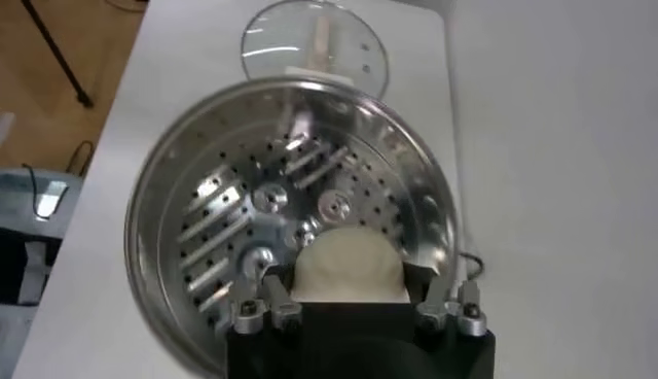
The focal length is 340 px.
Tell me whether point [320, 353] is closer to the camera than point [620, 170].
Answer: yes
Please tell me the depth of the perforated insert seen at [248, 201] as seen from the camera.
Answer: 37.7 cm
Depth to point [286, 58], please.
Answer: 62.7 cm
